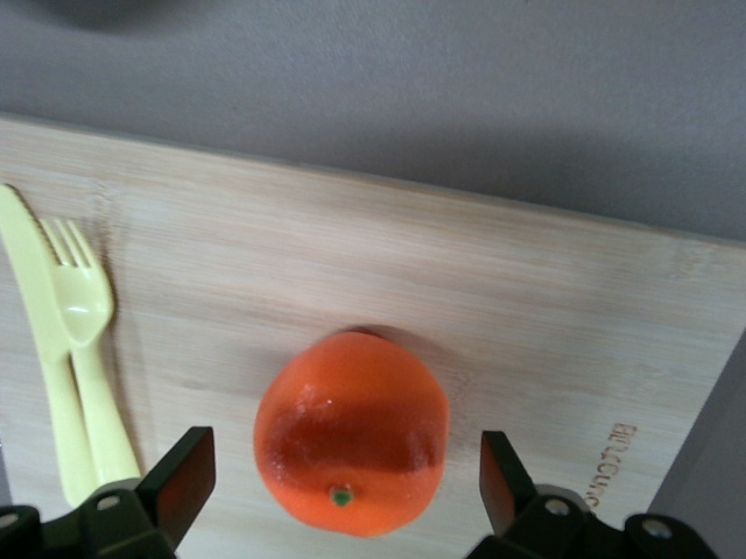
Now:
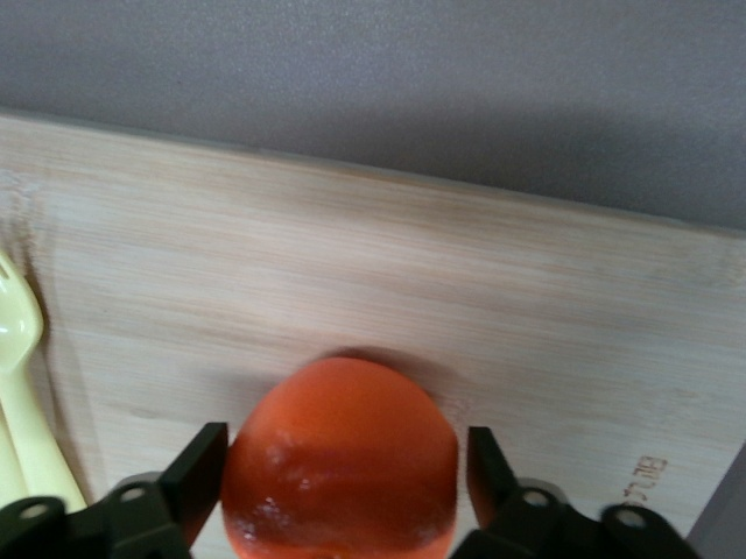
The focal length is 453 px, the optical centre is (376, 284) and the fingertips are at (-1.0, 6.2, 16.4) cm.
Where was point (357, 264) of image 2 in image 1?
[378, 258]
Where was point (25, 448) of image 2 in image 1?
[91, 413]
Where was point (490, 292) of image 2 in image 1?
[487, 282]
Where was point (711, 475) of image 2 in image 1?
[674, 440]
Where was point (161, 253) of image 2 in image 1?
[216, 247]
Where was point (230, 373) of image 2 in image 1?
[268, 349]
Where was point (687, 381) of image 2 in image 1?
[650, 357]
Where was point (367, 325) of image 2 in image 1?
[385, 308]
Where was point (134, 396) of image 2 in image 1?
[185, 370]
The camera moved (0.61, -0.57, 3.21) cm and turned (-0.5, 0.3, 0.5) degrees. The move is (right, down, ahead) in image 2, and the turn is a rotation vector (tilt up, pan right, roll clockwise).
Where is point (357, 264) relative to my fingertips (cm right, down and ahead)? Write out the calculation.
In image 1: (378, 258)
Lens distortion: small
Without the rotation = (378, 258) rotated by (0.5, -0.3, -0.5) degrees = (375, 254)
Parallax in x = 375 - 357 = 18 px
Pixels from centre = 375 - 376 = -1 px
Depth = (focal length * move right - pixels from centre * move ahead) / parallax = (453 * 0.61 - (-1) * 3.21) / 18 = (276.33 - (-3.21)) / 18 = 279.54 / 18 = 15.5 cm
Right of the camera = (x - centre x) * depth / focal length = (357 - 376) * 15.5 / 453 = -0.7 cm
Down from the camera = (y - centre y) * depth / focal length = (264 - 284) * 15.5 / 453 = -0.7 cm
From the fingertips = (right, down, depth) - fingertips = (-0.7, -0.7, 15.5) - (-1.0, 6.2, 16.4) = (0.3, -6.9, -0.9) cm
Would closing now pinch that exact spot? no
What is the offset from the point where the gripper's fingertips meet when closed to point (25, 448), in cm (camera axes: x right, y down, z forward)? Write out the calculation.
In image 1: (91, 413)
Lens distortion: small
Without the rotation = (91, 413) rotated by (0.5, -0.3, -0.5) degrees = (90, 412)
Parallax in x = 90 - 25 = 65 px
Pixels from centre = 90 - 376 = -286 px
Depth = (focal length * move right - pixels from centre * move ahead) / parallax = (453 * 0.61 - (-286) * 3.21) / 65 = (276.33 - (-918.06)) / 65 = 1194.39 / 65 = 18.4 cm
Right of the camera ~ -14.5 cm
Down from the camera ~ 6.7 cm
From the fingertips = (right, down, depth) - fingertips = (-14.5, 6.7, 18.4) - (-1.0, 6.2, 16.4) = (-13.5, 0.5, 2.0) cm
Would closing now pinch that exact spot? no
